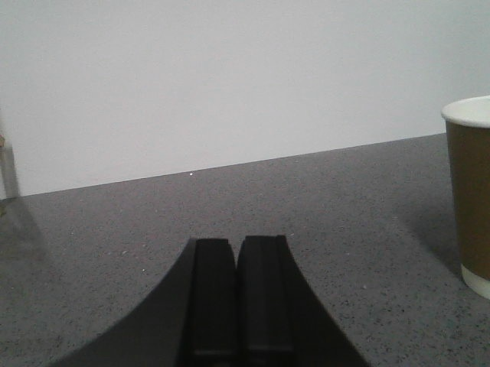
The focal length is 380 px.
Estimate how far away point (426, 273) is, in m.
0.309
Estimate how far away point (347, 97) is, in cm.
63.1
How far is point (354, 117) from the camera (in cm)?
64.2
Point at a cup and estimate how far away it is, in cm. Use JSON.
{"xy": [470, 166], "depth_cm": 25.3}
